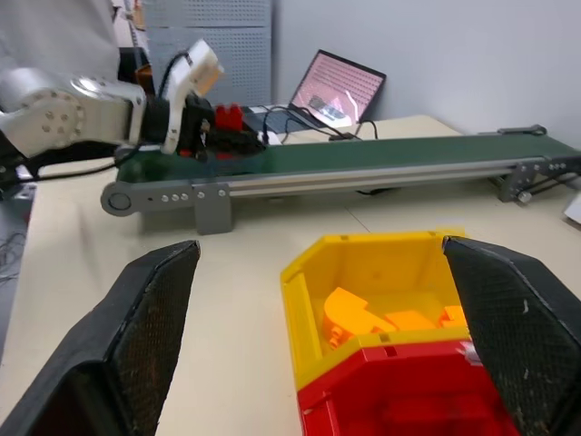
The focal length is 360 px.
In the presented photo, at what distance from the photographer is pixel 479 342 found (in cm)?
8.3

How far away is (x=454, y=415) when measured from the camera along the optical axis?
244 millimetres

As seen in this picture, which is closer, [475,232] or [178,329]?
[178,329]

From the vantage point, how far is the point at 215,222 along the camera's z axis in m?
0.429

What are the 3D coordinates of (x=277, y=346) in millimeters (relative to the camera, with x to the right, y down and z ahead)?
(-9, 114, 314)

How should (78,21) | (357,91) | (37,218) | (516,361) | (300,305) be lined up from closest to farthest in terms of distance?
(516,361) < (300,305) < (37,218) < (78,21) < (357,91)

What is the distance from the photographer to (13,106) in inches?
11.40

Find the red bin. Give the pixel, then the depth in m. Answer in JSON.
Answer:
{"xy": [408, 399], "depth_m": 0.247}

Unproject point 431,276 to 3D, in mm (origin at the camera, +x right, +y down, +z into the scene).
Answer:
(141, 58, 347)

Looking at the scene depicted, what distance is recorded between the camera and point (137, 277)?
0.239ft

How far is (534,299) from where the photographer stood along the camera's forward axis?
66 mm

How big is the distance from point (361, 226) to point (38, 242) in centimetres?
39.4

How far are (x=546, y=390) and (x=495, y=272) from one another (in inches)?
0.96

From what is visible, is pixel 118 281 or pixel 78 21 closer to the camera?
pixel 118 281

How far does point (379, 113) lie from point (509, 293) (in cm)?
99.1

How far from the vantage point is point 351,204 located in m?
0.509

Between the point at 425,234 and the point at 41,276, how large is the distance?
393 mm

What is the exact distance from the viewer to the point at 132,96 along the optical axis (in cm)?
35.3
